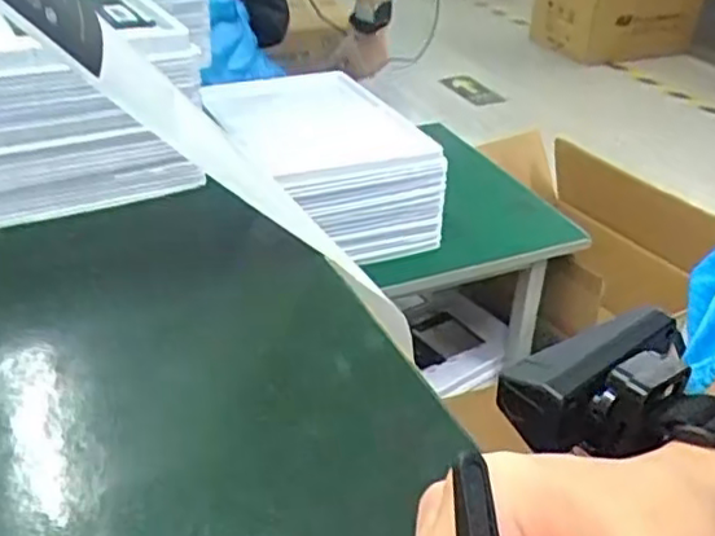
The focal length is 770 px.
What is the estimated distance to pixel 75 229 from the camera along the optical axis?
515 mm

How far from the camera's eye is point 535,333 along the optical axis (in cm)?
106.5

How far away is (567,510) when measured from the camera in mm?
201

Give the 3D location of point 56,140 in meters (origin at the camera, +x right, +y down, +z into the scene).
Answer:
(-0.192, -0.081, 0.488)

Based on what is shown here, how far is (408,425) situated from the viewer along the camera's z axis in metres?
0.363

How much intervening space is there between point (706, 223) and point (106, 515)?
1.384 m

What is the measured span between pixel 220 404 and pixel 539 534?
0.215 metres

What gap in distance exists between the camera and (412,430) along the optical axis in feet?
1.183

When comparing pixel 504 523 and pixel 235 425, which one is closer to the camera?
pixel 504 523

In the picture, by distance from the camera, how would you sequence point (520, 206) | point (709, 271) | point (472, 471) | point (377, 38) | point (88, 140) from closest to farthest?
point (472, 471) → point (709, 271) → point (88, 140) → point (520, 206) → point (377, 38)

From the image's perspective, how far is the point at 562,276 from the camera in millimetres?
986

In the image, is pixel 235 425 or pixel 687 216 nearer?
pixel 235 425

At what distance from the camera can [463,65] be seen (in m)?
2.607

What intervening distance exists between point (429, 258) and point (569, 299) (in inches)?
8.89

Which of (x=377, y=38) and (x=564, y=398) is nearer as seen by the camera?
(x=564, y=398)

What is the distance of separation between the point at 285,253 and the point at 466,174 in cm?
49.4

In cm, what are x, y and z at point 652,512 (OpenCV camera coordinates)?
(8.0, 6.6, 20.7)

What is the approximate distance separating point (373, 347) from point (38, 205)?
0.815 ft

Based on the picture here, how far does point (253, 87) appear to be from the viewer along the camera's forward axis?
1.034 metres

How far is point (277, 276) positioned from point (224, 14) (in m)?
0.770

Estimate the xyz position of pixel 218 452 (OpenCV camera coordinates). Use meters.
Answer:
(-0.064, 0.084, 0.350)

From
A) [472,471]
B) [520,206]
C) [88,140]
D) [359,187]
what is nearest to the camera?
[472,471]

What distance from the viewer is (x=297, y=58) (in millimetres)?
1605
